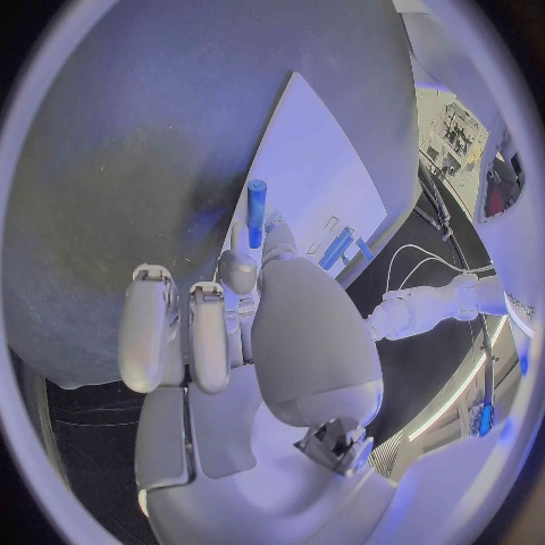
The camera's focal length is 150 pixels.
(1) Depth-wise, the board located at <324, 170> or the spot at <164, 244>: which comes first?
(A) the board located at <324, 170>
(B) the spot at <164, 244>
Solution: (B) the spot at <164, 244>
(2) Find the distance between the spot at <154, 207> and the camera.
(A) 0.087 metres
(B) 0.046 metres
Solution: (A) 0.087 metres
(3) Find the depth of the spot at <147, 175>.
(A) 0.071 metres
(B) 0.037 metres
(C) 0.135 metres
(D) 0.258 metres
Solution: (A) 0.071 metres
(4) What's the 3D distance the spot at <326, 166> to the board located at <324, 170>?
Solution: 0.004 metres.
